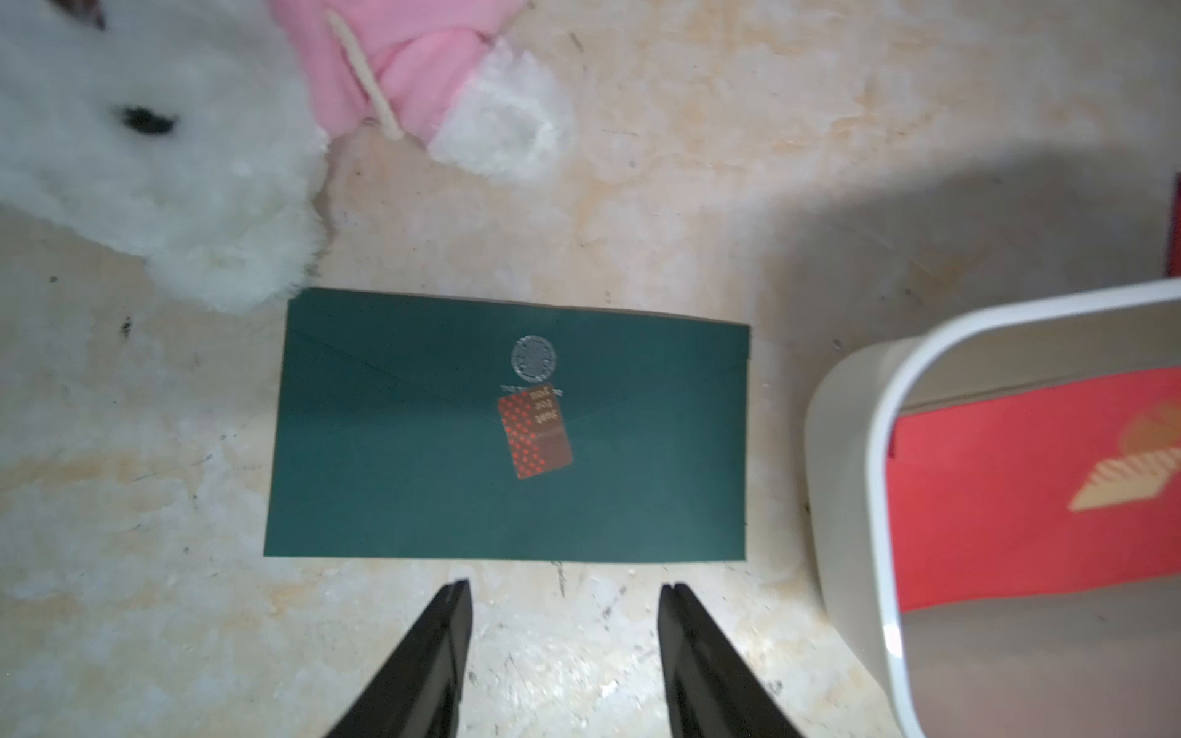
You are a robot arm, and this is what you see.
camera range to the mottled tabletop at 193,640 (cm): 17.2
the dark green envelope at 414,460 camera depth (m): 0.188
